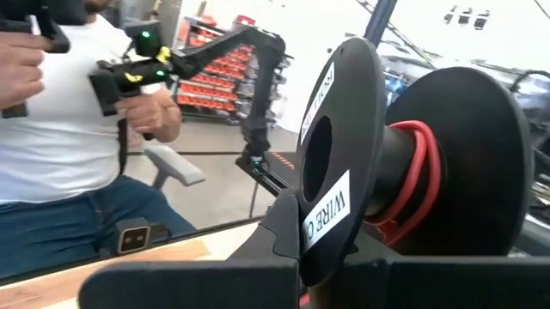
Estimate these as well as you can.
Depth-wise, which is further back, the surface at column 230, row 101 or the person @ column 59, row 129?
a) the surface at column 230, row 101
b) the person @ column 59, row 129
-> a
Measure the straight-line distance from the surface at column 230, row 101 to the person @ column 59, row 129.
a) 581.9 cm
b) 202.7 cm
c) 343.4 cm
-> c
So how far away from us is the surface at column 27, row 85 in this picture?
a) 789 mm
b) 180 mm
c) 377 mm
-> c
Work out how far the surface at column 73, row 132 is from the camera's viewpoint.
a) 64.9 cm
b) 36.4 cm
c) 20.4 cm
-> a
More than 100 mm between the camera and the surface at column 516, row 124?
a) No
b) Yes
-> a
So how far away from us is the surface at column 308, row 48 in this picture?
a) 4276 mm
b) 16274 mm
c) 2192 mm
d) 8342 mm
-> a
